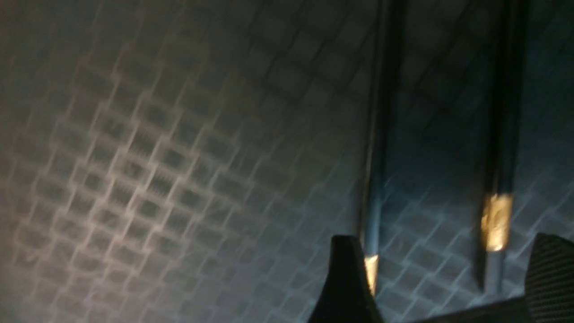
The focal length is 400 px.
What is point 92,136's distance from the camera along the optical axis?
0.462ft

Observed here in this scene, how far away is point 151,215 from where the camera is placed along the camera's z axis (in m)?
0.151

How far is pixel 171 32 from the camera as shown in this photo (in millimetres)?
131

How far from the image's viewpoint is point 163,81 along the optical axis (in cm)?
13.5

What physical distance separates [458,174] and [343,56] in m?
0.061

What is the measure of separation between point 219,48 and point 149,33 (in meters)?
0.023

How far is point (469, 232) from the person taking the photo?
0.509 feet

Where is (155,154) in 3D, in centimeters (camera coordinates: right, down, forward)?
(-4.7, -0.4, 14.3)

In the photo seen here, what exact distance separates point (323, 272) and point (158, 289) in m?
0.065

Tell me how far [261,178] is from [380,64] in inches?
2.24

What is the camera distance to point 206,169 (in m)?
0.145

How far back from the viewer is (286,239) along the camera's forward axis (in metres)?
0.153

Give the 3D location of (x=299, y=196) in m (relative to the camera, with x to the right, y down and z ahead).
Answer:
(0.004, 0.011, 0.149)

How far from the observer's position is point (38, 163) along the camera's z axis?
14.4 cm

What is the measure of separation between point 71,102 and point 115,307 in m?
0.081

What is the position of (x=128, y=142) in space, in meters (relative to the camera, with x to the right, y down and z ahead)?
(-0.056, -0.008, 0.142)

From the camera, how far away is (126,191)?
14.8 centimetres
